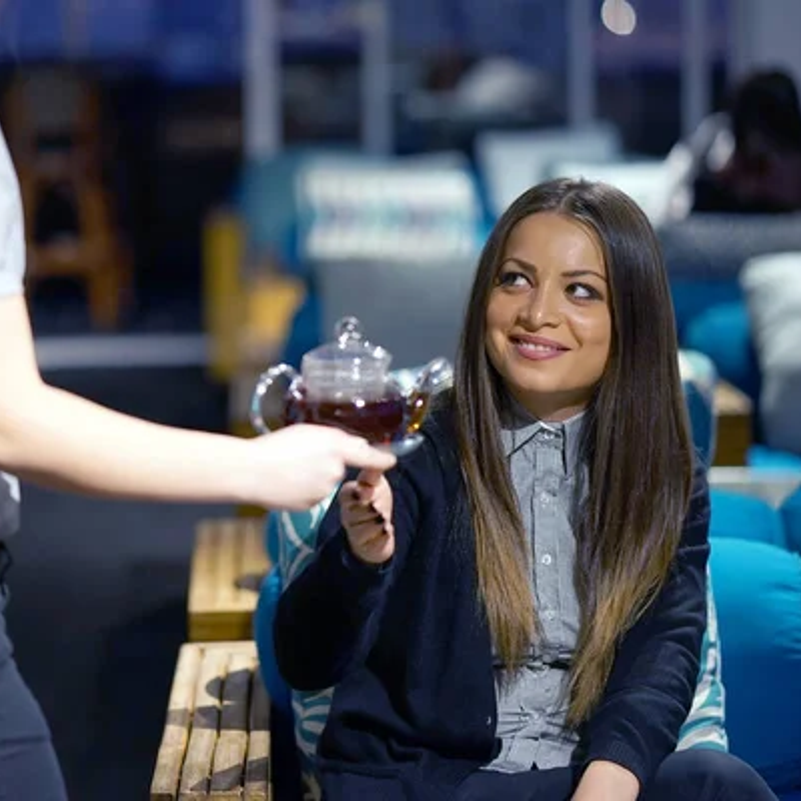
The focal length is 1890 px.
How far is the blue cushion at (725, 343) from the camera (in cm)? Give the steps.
Edge pixels: (742, 300), (742, 391)
Real size ≈ 24.9 cm
Size in pixels = 391 − 300 = 91 px
Depth = focal length × real size ÷ size in pixels = 1890 × 24.9 ÷ 91 = 517.2 cm
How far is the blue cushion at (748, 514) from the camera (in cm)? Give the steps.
Edge pixels: (710, 512), (782, 523)
Real size ≈ 11.3 cm
Size in pixels = √((782 − 710)² + (523 − 512)²) = 73 px
Depth = focal length × real size ÷ size in pixels = 1890 × 11.3 ÷ 73 = 292.6 cm
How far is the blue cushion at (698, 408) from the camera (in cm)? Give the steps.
Edge pixels: (693, 350), (709, 467)
Real size ≈ 19.0 cm
Size in pixels = √((709 − 693)² + (467 − 350)²) = 118 px
Depth = focal length × real size ÷ size in pixels = 1890 × 19.0 ÷ 118 = 304.3 cm
